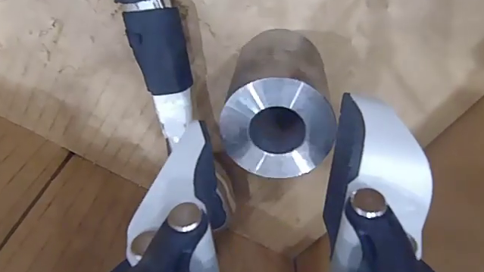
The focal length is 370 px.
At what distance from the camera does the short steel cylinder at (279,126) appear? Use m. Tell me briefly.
The short steel cylinder at (279,126) appears at a camera distance of 0.127 meters.
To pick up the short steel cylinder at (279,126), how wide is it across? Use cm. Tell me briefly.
The width across the short steel cylinder at (279,126) works out to 3.6 centimeters.
